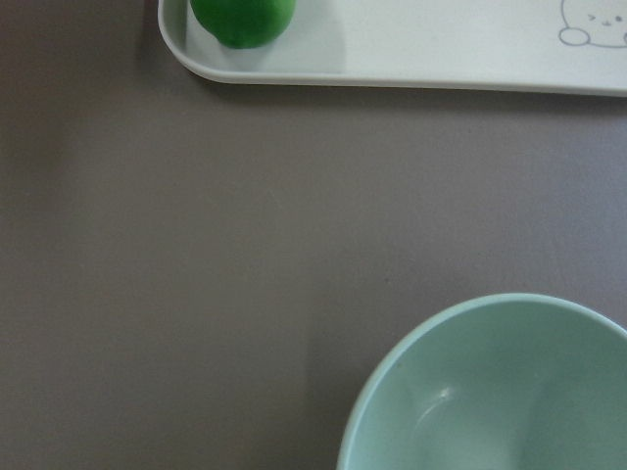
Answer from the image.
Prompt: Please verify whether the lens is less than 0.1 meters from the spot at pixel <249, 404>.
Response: nope

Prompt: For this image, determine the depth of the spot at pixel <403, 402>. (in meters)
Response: About 0.191 meters.

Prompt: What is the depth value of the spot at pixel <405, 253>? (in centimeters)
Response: 22.0 centimeters or so.

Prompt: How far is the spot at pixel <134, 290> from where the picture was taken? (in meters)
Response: Estimated at 0.201 meters.

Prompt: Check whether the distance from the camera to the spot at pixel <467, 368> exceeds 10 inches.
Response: nope

